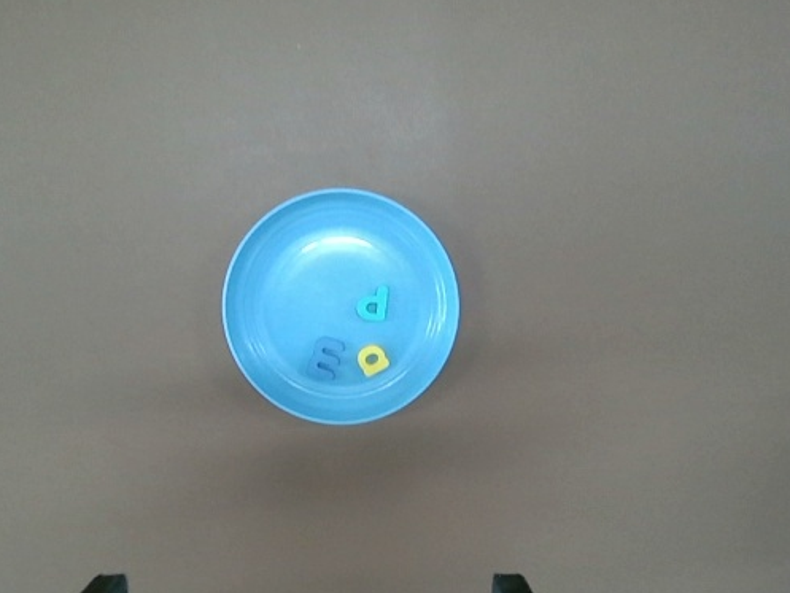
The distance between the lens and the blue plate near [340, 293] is 0.533 metres.
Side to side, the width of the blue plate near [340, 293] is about 0.197 metres.
